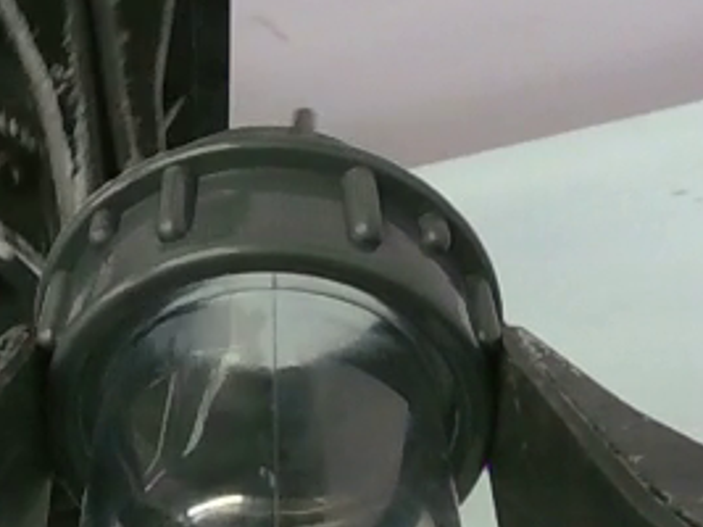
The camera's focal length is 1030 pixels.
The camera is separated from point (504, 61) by 0.793 meters.
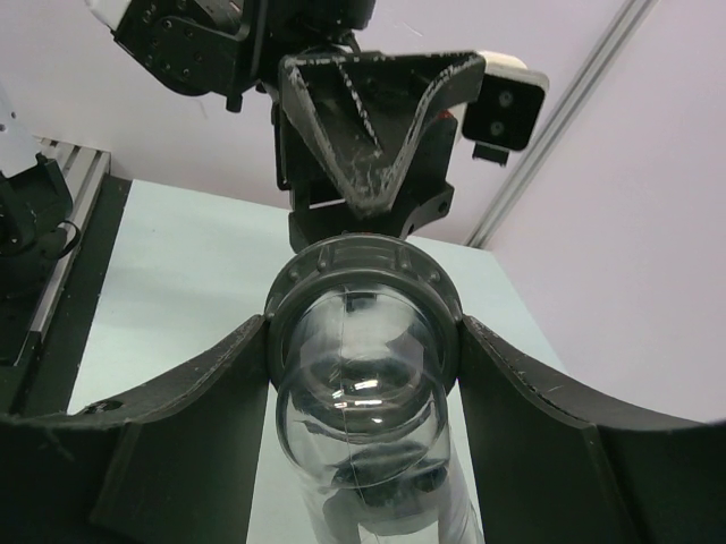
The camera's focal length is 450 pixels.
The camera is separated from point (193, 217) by 0.664 meters.
